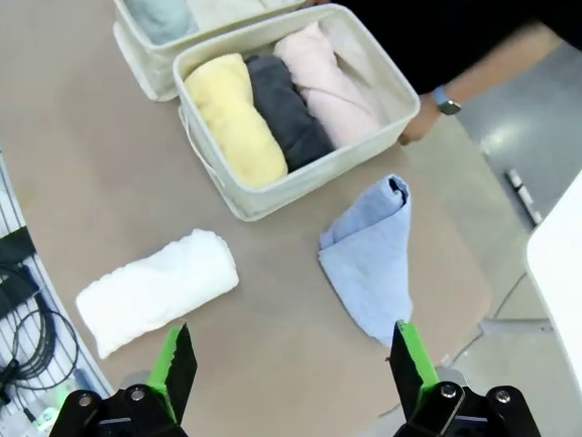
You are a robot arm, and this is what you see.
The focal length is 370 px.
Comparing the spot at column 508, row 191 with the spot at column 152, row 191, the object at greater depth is the spot at column 508, row 191.
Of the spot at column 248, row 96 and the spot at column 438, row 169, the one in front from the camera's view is the spot at column 248, row 96.
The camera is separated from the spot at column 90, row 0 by 57.0 cm.
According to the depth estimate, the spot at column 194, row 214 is 51.9 cm from the camera.
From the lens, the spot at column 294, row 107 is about 50.1 cm away.
